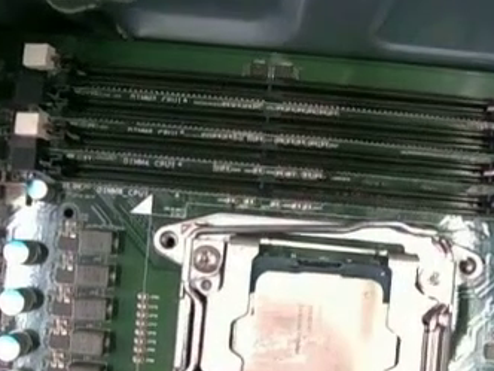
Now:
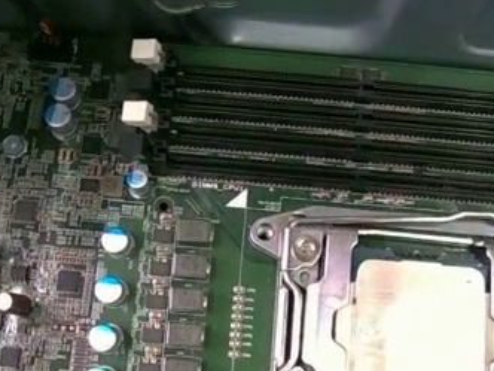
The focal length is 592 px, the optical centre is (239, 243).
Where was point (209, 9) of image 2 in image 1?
[107, 4]
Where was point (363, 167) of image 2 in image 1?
[271, 172]
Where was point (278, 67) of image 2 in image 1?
[187, 63]
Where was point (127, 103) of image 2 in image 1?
[19, 115]
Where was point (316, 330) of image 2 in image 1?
[214, 339]
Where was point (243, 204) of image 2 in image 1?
[148, 211]
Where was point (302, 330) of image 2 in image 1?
[202, 338]
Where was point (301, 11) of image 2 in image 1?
[203, 7]
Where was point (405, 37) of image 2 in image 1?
[316, 34]
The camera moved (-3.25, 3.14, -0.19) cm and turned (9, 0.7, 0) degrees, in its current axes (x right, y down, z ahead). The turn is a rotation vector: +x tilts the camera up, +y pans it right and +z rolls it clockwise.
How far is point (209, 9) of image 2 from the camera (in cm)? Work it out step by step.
Match in image 1: (107, 4)
Lens distortion: small
With the camera's turn undone = (107, 4) rotated by (-9, -0.7, 0) degrees = (106, 106)
Disparity in x = 106 − 209 = -103 px
Pixels from centre = 106 − 239 = -133 px
Depth = (focal length × move right − pixels from centre × move ahead) ÷ disparity = (592 × (-3.25) − (-133) × (-0.19)) ÷ (-103) = (-1924 − 25.27) ÷ (-103) = -1949.27 ÷ (-103) = 18.9 cm
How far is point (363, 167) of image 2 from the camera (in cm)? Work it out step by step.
Match in image 1: (271, 172)
Lens distortion: small
With the camera's turn undone = (271, 172) rotated by (-9, -0.7, 0) degrees = (264, 265)
Disparity in x = 264 − 363 = -99 px
Pixels from centre = 264 − 239 = 25 px
Depth = (focal length × move right − pixels from centre × move ahead) ÷ disparity = (592 × (-3.25) − 25 × (-0.19)) ÷ (-99) = (-1924 − (-4.75)) ÷ (-99) = -1919.25 ÷ (-99) = 19.4 cm
